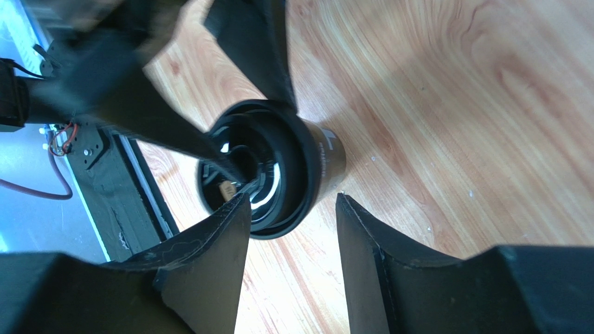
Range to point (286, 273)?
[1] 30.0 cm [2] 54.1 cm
1
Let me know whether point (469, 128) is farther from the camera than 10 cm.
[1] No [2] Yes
2
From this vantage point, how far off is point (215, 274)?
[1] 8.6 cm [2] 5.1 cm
1
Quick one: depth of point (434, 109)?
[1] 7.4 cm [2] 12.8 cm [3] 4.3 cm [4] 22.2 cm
4
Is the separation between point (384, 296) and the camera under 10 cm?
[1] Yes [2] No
1
